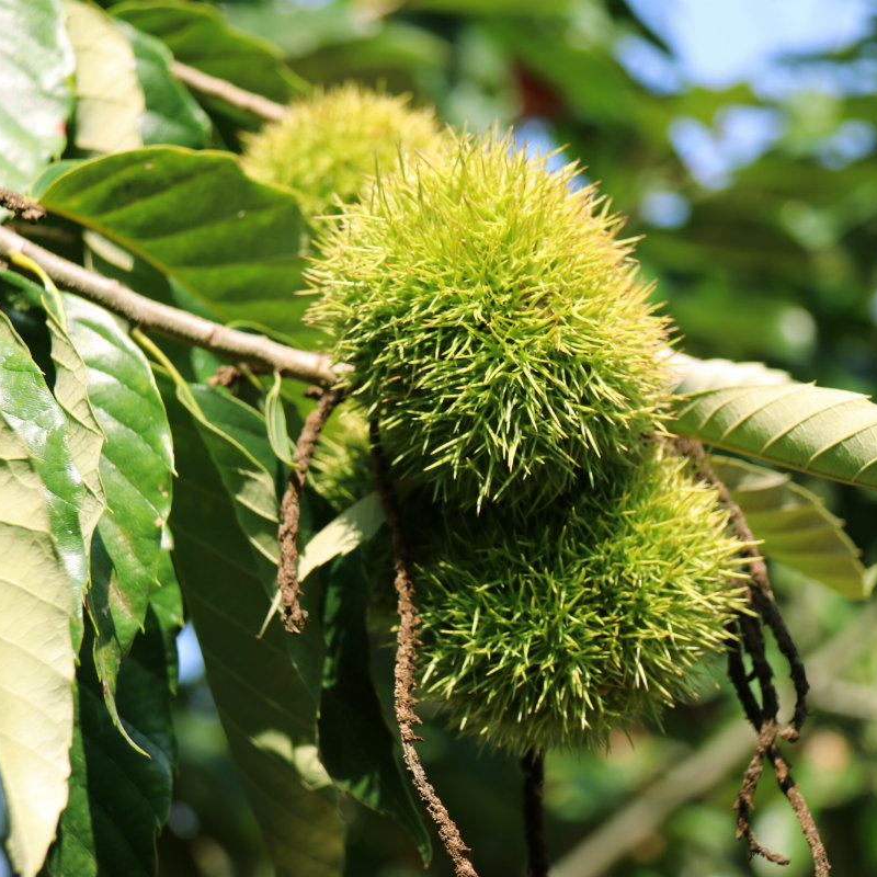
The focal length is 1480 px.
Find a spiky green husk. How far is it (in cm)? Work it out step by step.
Pixel: (491, 325)
Edge pixels: (397, 172), (591, 480)
Size in pixels = sqrt((591 - 397)**2 + (480 - 172)**2) = 364 px
Real size ~ 6.9 cm
Distance = focal length * real size / size in pixels = 1480 * 6.9 / 364 = 28.1 cm
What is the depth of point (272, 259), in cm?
33.1
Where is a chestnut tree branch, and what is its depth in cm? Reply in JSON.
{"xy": [110, 288], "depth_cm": 29.7}
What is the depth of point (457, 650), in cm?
28.8
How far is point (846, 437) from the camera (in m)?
0.282
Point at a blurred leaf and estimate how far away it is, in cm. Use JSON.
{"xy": [857, 443], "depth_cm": 28.1}
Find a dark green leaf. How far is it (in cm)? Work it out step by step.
Pixel: (123, 481)
Edge pixels: (111, 316), (111, 706)
Size in pixels = 706 - 316 = 390 px
Real size ~ 7.3 cm
Distance = focal length * real size / size in pixels = 1480 * 7.3 / 390 = 27.7 cm
